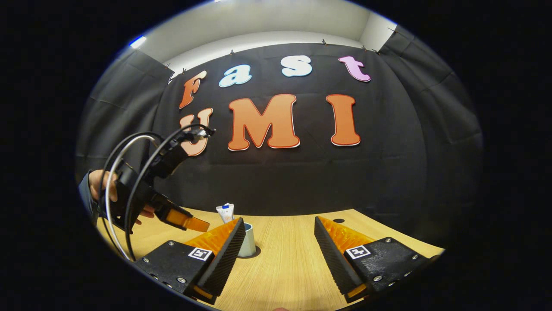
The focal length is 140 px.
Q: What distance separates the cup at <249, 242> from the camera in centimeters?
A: 28.9 cm
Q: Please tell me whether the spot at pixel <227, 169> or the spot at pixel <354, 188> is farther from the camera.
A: The spot at pixel <227, 169>
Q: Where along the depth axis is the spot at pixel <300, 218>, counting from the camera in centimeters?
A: 57.0 cm
